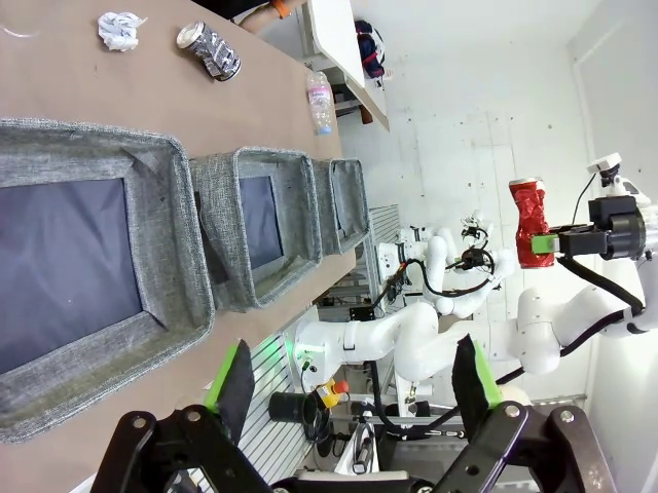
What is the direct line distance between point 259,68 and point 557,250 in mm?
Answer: 637mm
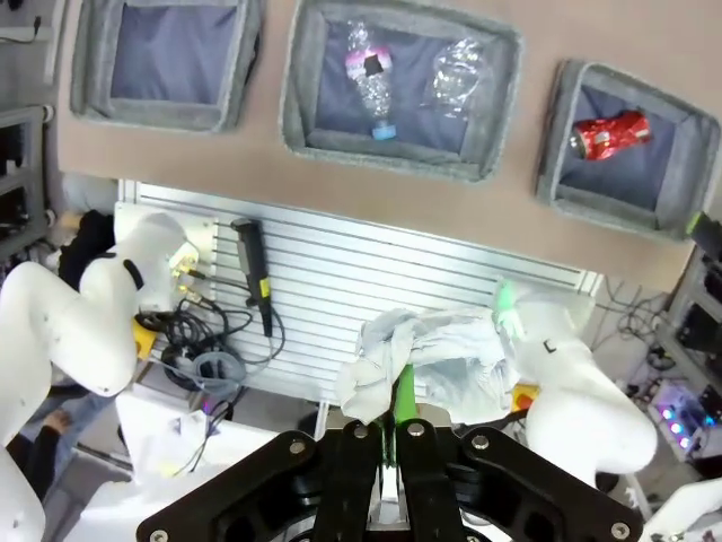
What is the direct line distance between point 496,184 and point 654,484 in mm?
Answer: 2995mm
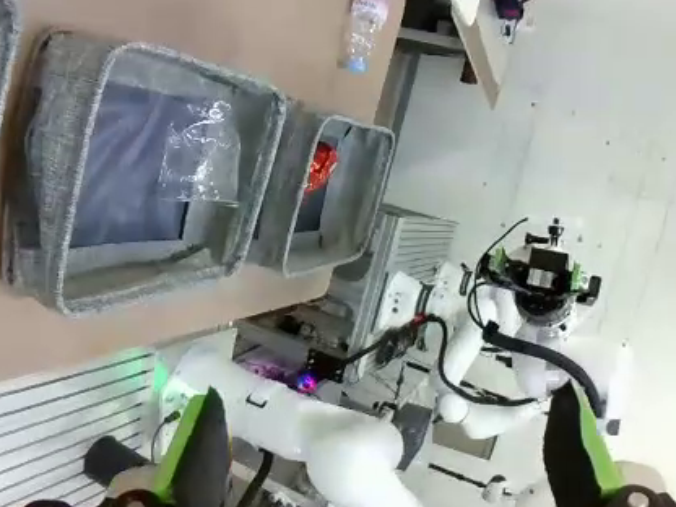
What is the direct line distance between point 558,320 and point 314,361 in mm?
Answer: 1425mm
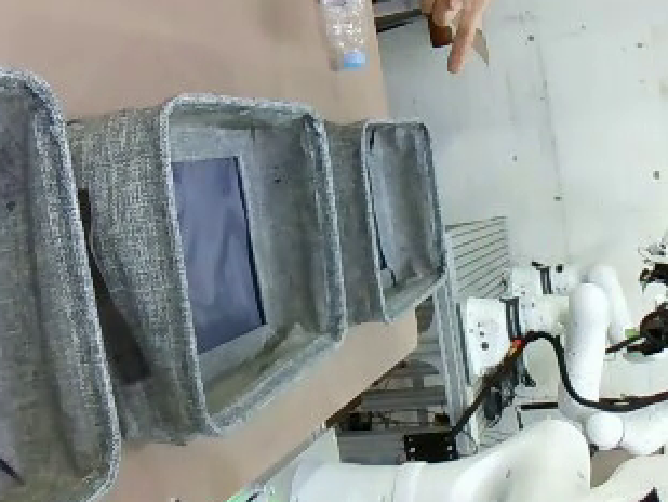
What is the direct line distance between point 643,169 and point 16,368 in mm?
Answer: 3449mm
